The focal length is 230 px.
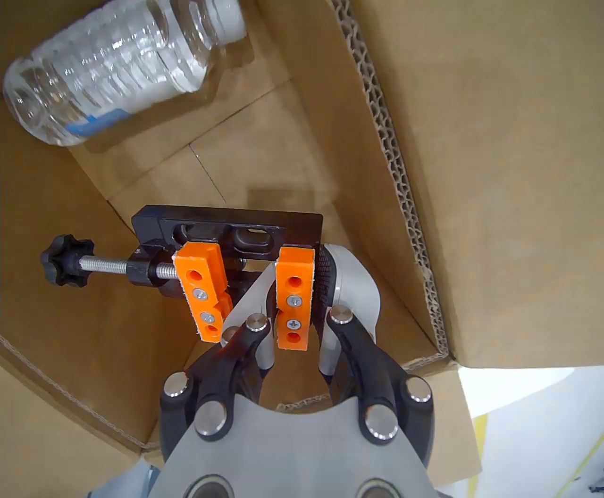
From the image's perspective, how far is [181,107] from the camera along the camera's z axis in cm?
21.2

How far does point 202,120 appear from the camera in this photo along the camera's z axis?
219 mm

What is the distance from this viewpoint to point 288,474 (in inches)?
2.00

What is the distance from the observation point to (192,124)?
0.720 ft

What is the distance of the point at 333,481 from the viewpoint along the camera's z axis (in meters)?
0.05

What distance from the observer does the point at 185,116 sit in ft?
0.71

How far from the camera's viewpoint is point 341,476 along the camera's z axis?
5.1cm

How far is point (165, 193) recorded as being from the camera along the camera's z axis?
24.7 centimetres
